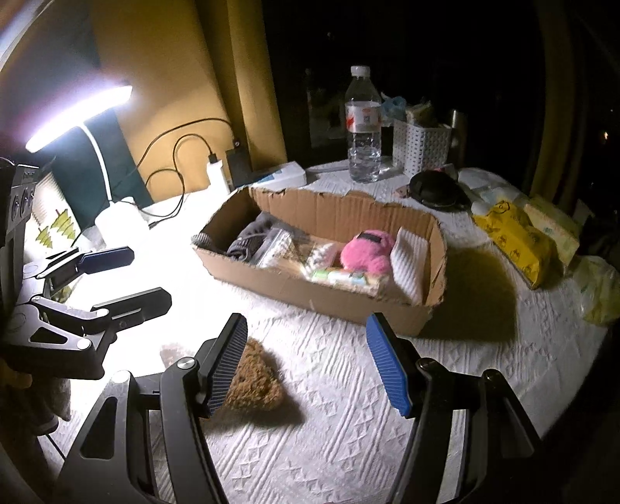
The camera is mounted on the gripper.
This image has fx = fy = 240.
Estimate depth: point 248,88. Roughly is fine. About 12 inches
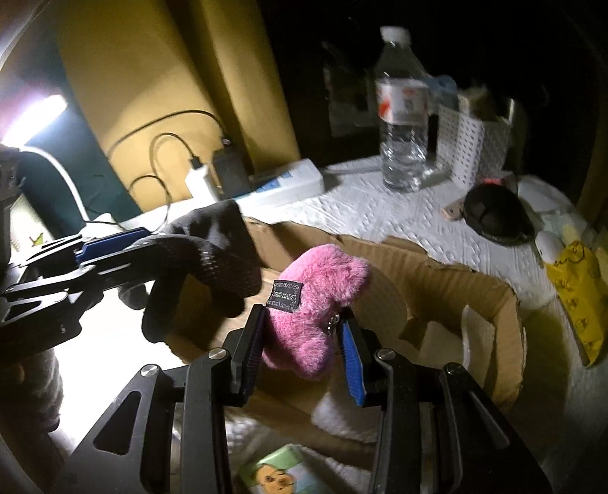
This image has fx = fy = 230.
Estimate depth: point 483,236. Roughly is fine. About 8 inches
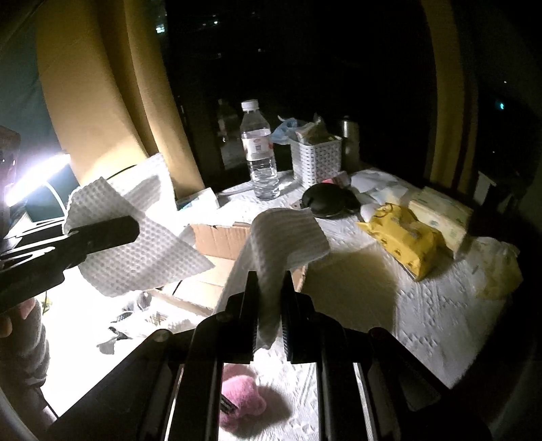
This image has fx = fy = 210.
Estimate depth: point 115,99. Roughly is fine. About 10 inches
